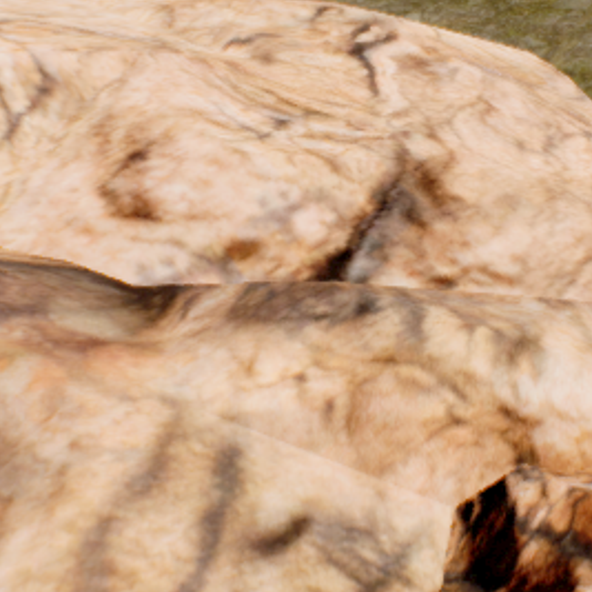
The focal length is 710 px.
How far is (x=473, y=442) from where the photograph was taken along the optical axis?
570 cm

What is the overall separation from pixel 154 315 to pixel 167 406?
136 centimetres

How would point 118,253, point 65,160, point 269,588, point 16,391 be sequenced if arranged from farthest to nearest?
point 65,160 → point 118,253 → point 16,391 → point 269,588

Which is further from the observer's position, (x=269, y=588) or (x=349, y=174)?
(x=349, y=174)

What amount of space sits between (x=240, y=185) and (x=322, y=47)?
428cm

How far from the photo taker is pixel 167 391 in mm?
6194

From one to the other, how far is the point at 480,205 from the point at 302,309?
3.20m

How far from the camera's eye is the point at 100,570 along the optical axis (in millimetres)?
4679

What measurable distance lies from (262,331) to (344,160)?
2.98 m

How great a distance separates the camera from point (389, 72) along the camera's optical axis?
10.7 m

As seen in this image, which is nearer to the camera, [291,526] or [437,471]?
[291,526]

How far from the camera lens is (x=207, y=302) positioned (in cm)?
703

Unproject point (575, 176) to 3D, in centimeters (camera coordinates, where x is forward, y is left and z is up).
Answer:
(885, -372, 157)

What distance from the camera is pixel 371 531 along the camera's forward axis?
5538mm

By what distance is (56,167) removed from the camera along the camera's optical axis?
8.98 metres

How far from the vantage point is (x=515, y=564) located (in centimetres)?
489

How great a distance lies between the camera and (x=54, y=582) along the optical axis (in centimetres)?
458

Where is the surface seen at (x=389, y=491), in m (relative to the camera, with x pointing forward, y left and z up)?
(5.89, -0.78, -1.48)

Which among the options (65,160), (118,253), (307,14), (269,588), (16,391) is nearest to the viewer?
(269,588)

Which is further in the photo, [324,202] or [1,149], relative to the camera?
[1,149]

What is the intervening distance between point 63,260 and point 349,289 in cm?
346

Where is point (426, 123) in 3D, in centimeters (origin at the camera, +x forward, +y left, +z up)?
(957, -183, 243)

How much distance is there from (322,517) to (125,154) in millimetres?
5112
